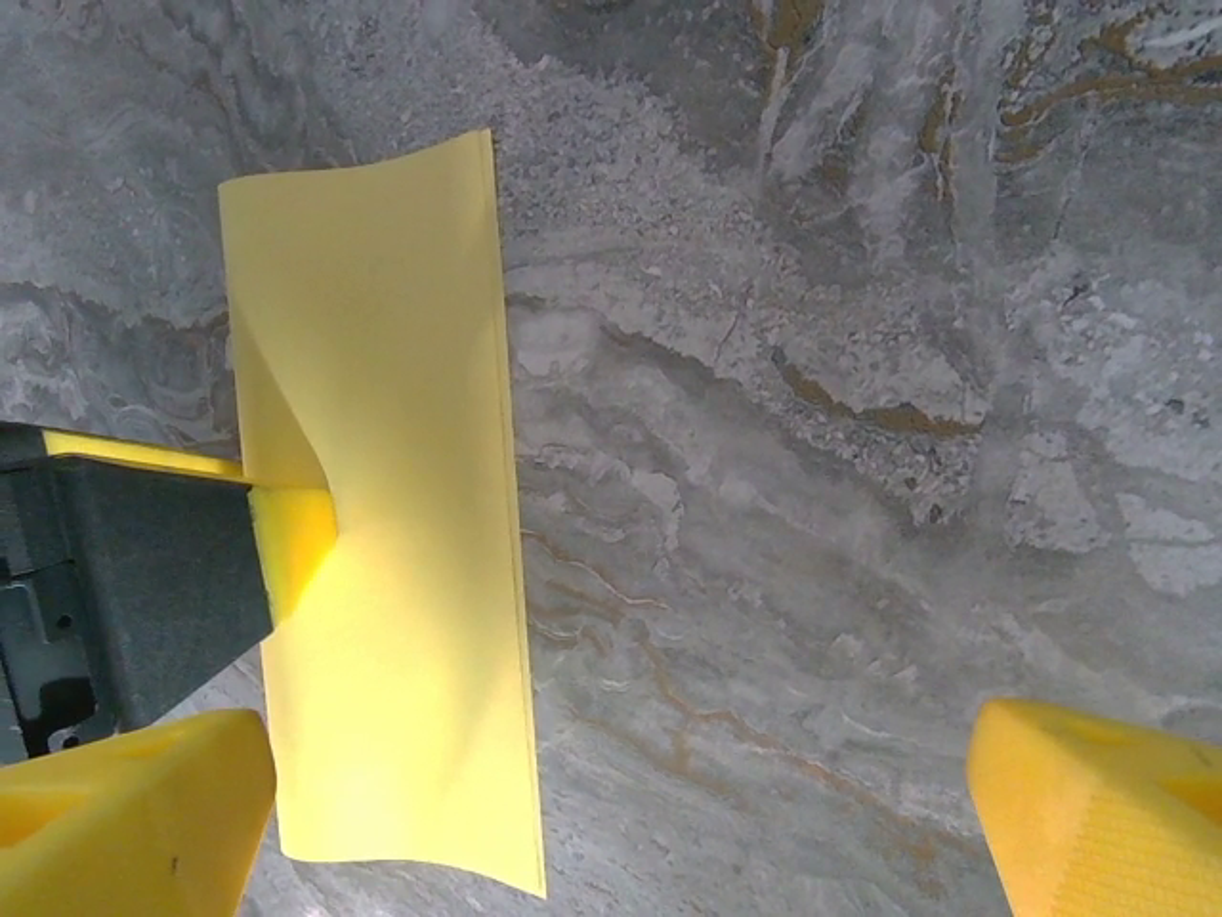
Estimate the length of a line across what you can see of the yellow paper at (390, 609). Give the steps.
Real size ≈ 20.4 cm
Edge pixels: (355, 169), (411, 858)
Size in the image = √((411 - 355)² + (858 - 169)²) = 691 px
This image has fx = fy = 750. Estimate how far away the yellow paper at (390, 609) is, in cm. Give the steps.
Distance = focal length × real size / size in the image = 750 × 20.4 / 691 = 22.1 cm
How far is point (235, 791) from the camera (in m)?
0.087
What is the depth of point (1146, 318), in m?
0.114
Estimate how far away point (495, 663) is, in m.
0.197
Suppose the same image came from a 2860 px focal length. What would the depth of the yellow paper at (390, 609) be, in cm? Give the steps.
Distance = focal length × real size / size in the image = 2860 × 20.4 / 691 = 84.4 cm
